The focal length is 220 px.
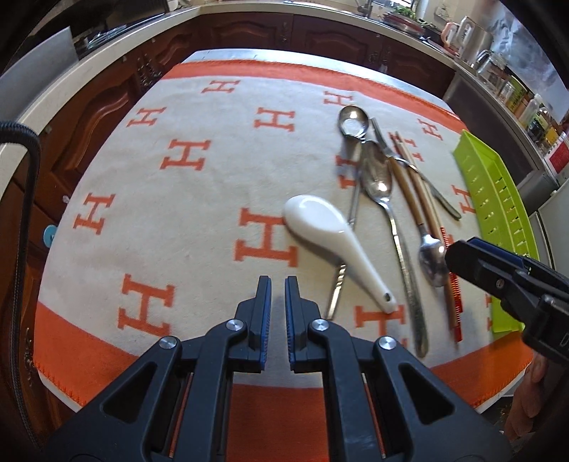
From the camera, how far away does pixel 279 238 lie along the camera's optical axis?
0.165 metres

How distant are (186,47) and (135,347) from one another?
0.842 meters

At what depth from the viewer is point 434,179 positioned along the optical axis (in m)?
0.222

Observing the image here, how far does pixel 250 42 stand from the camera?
2.053 ft

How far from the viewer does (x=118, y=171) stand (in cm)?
18.2

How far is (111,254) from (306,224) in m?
0.163

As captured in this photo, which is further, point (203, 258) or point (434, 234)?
point (434, 234)

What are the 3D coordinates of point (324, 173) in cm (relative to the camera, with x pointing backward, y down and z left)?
(-20.2, -4.7, -4.3)

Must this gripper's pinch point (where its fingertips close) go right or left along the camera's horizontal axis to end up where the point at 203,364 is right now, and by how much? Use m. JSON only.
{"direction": "left", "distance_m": 0.025}

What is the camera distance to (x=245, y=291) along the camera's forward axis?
0.143 m

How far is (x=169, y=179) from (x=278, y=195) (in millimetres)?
102

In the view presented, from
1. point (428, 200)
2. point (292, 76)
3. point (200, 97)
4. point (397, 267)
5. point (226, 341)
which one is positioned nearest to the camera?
point (226, 341)

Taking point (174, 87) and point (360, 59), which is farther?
point (360, 59)

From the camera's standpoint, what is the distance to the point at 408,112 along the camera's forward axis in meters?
0.301

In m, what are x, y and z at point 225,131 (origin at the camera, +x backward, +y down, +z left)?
(-0.219, -0.099, 0.059)

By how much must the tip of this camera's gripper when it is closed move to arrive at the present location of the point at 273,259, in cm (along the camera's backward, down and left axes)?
(-2.6, -0.8, 0.4)

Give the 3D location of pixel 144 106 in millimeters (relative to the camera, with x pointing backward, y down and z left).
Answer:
(-242, -170, 198)

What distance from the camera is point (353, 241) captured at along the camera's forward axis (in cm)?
15.3

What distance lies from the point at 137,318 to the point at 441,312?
0.815 feet

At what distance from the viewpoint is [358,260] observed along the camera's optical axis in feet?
0.498

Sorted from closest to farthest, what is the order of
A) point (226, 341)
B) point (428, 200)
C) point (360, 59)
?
1. point (226, 341)
2. point (428, 200)
3. point (360, 59)

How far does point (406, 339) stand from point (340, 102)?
11.88 inches

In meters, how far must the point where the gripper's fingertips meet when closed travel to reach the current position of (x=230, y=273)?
0.038

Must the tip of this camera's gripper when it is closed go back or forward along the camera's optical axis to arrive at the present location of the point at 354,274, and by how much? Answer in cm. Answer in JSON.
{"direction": "forward", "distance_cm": 2.6}

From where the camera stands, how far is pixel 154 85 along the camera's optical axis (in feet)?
0.906

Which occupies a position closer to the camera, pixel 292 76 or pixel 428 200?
pixel 428 200

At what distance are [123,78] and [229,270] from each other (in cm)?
48.4
